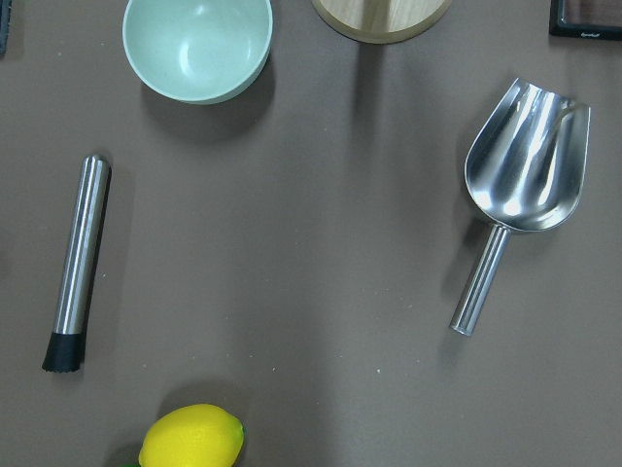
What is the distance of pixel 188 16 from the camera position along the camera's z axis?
1.440 ft

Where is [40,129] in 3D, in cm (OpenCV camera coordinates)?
(-27.9, -10.5, 45.9)

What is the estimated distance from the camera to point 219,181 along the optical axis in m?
0.440

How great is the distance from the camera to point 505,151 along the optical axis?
394 mm

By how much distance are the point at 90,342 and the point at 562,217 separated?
445mm

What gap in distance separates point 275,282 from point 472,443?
0.754 feet

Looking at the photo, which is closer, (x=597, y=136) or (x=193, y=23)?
(x=597, y=136)

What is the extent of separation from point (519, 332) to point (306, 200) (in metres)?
0.229

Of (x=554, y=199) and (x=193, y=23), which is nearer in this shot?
(x=554, y=199)

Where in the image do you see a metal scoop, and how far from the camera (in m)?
(521, 185), 0.391 m

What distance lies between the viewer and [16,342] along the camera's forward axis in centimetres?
44.6

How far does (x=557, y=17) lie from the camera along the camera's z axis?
0.413 m

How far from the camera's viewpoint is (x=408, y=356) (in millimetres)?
413

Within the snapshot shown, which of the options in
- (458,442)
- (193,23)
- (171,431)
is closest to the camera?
(171,431)

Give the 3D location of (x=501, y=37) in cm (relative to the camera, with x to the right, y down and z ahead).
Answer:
(18.1, -18.5, 42.7)

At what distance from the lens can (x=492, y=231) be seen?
0.371m

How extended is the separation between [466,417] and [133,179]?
38.8 cm

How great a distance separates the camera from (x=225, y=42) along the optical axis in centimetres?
44.2
